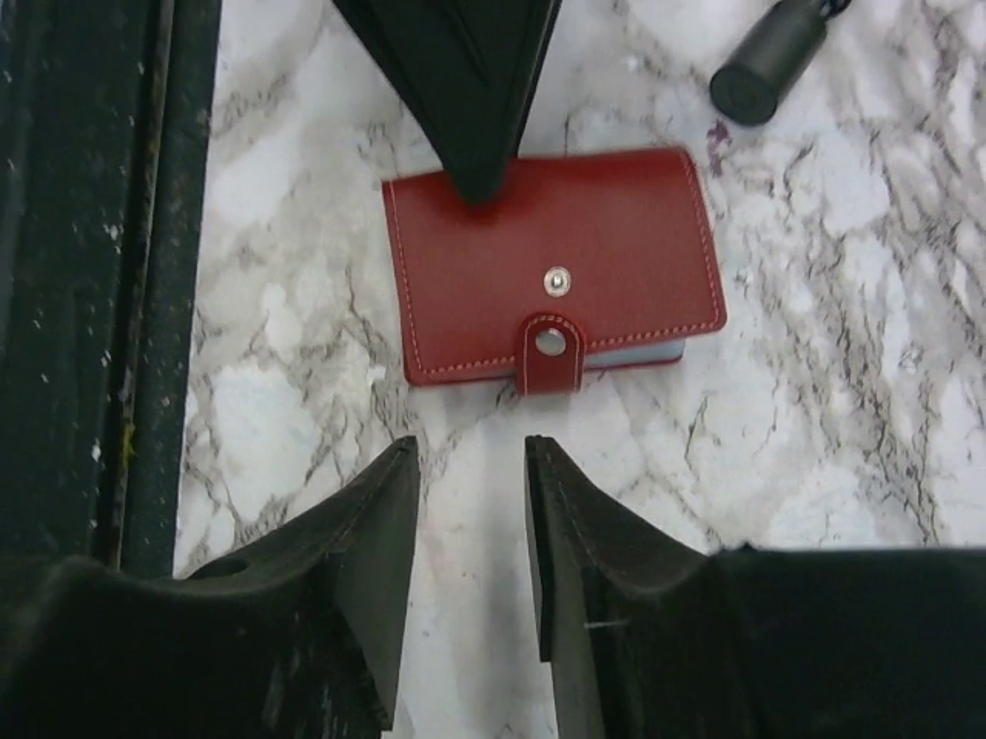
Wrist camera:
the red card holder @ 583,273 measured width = 10.3 cm
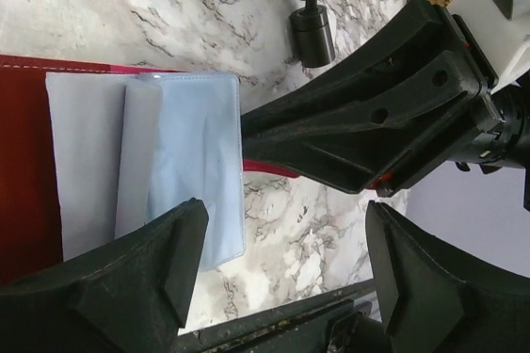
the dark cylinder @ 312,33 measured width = 2.8 cm
